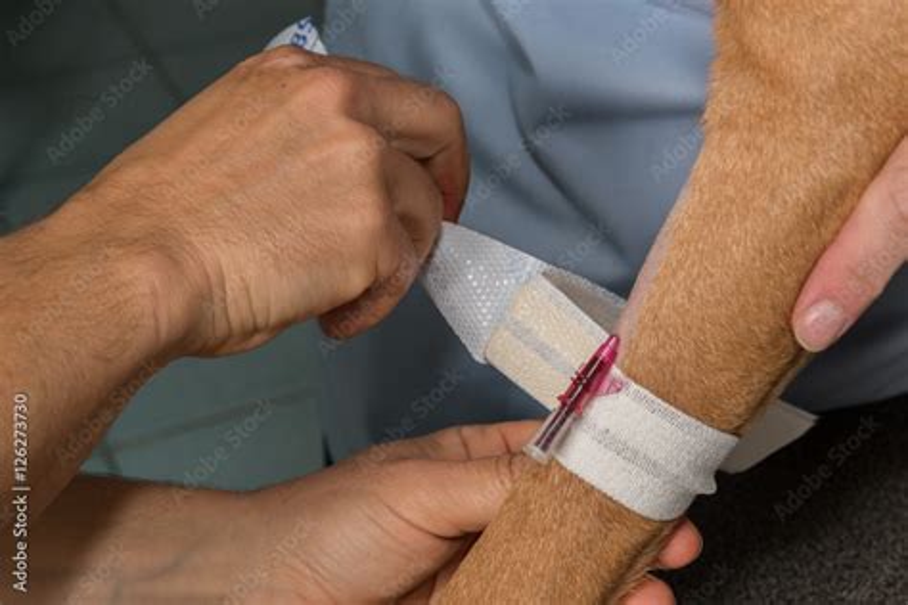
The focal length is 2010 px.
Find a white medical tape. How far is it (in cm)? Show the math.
Position in the image: (556, 345)
Opposite edges: (269, 46), (713, 491)
Apparent span = √((713 − 269)² + (491 − 46)²) = 629 px
Real span ≈ 20.0 cm
Depth = focal length × real span ÷ apparent span = 2010 × 20.0 ÷ 629 = 63.9 cm
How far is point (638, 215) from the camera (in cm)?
72.6
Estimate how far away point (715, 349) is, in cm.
59.0
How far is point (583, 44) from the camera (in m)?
0.712
